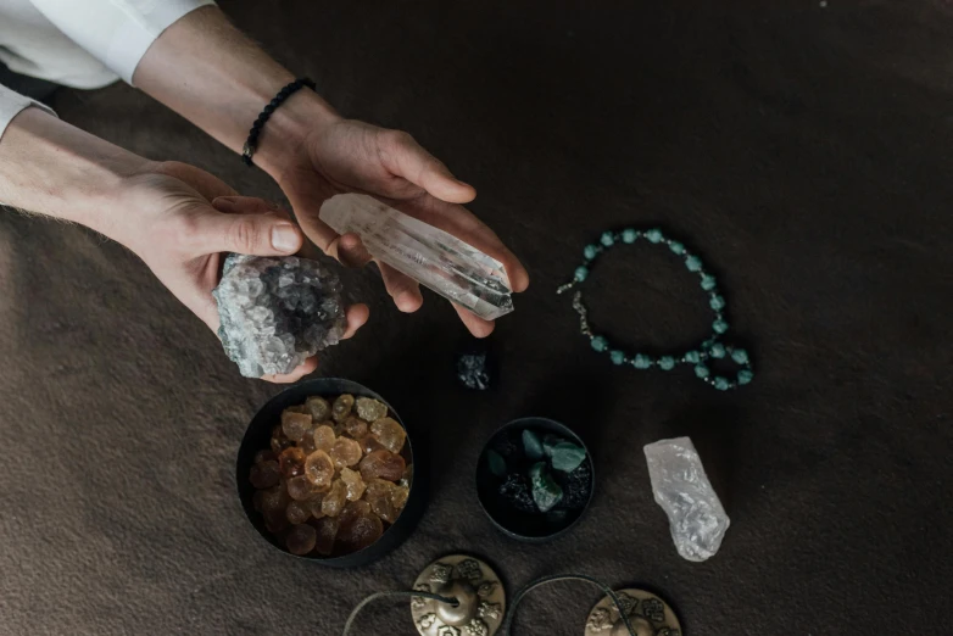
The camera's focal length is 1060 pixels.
Operator: Is the geode rock located more distant from the camera compared to the turquoise beaded necklace?
A) Yes
B) No
Robot: B
Operator: What depth does the camera see the raw quartz crystal @ (423, 252) at?
A) 649 mm
B) 269 mm
C) 417 mm
Robot: A
Operator: Of the spot at pixel (558, 27) and the spot at pixel (330, 160), which one is farther from the camera?
A) the spot at pixel (330, 160)
B) the spot at pixel (558, 27)
Robot: B
Operator: The black beaded bracelet — depth?
A) 387 mm
B) 705 mm
Robot: B
